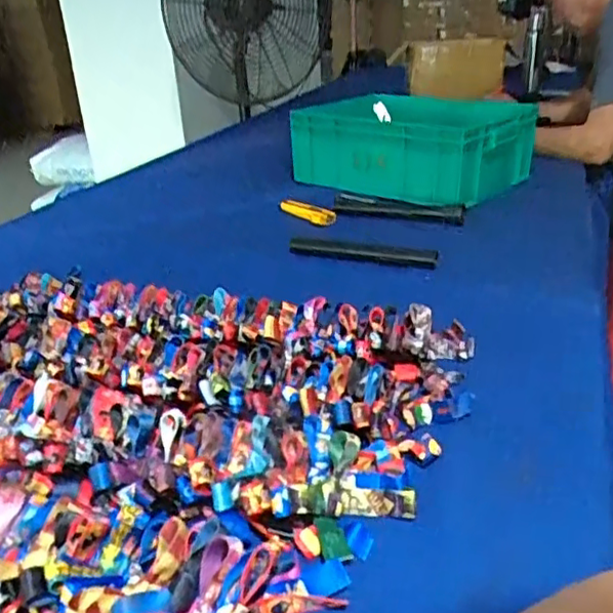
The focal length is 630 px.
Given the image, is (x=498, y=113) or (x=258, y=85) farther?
(x=258, y=85)

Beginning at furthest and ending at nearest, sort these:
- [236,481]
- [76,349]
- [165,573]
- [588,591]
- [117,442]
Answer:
[76,349] → [117,442] → [236,481] → [165,573] → [588,591]

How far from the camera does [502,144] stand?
3.612ft

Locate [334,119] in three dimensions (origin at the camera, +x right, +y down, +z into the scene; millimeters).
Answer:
(51, -337, 1138)

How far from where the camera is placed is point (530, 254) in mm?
1204

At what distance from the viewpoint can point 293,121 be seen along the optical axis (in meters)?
1.178

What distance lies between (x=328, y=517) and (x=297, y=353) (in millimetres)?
202

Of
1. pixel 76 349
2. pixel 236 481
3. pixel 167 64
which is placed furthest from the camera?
pixel 167 64

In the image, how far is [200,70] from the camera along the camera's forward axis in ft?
6.205

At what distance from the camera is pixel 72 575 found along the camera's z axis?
39.4 cm

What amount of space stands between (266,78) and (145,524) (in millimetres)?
1838

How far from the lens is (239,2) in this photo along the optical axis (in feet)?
5.934

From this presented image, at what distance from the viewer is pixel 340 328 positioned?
0.685 meters

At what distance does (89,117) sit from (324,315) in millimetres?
2026

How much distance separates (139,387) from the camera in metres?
0.593

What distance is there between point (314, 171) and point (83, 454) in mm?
862

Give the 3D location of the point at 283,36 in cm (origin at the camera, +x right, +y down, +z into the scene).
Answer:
(-6.9, -80.3, 187.9)

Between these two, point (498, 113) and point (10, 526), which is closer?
point (10, 526)

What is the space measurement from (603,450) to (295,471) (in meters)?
0.288

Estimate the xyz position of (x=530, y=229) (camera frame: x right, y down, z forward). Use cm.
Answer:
(40.9, -14.1, 115.5)

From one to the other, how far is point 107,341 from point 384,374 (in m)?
0.300

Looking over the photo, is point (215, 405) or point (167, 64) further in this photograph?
point (167, 64)

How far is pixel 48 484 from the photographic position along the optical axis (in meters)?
0.508
